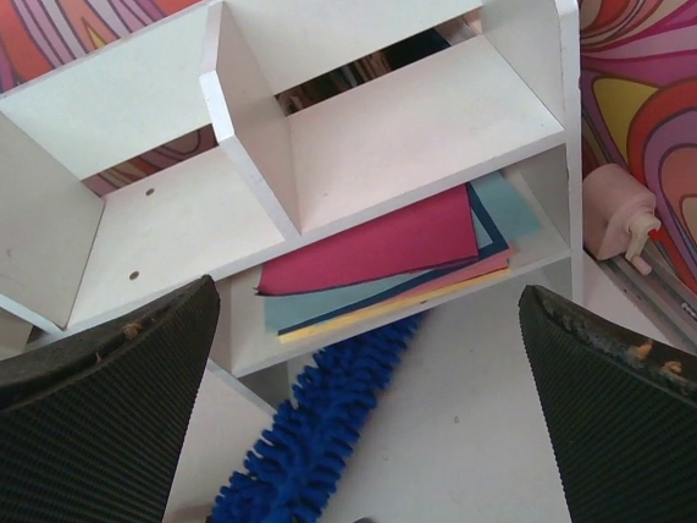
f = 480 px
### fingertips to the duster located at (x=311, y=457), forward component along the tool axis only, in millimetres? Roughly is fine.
30

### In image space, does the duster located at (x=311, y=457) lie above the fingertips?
no

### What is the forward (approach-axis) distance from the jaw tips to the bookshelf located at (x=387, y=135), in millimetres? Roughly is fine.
206

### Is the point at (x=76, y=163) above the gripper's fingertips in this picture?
yes

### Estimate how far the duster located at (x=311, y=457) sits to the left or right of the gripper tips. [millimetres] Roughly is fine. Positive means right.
-49

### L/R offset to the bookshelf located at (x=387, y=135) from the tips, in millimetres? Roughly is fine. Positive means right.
10

